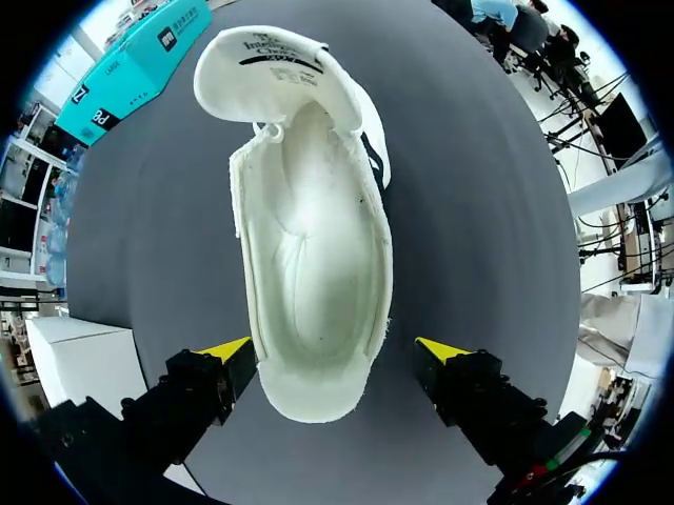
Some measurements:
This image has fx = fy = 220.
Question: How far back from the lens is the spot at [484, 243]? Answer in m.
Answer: 0.197

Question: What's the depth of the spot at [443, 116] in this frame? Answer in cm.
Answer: 21.1

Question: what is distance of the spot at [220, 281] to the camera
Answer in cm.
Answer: 19.3

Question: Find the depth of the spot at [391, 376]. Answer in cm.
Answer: 18.5

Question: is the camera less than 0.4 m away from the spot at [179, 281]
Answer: yes

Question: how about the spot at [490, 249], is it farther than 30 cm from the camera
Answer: no

